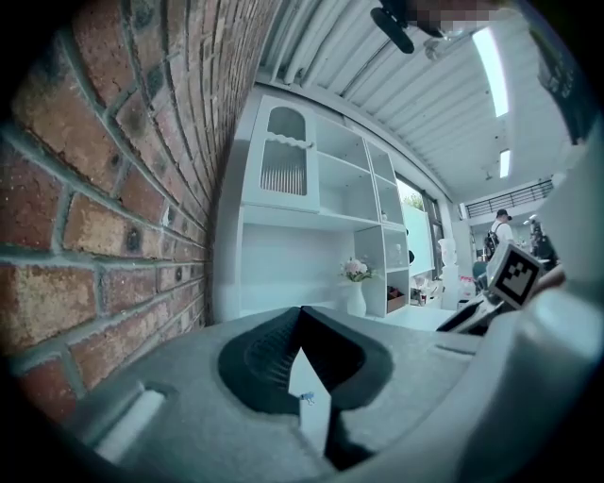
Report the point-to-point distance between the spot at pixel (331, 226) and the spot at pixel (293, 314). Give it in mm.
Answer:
720mm
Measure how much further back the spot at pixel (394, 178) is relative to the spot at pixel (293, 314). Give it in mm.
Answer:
794mm
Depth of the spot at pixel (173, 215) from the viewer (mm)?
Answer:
224mm
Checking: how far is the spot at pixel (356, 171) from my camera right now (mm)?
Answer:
755mm
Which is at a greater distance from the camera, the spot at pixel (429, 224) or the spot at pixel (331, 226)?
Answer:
the spot at pixel (429, 224)
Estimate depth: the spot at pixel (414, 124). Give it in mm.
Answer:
1435mm
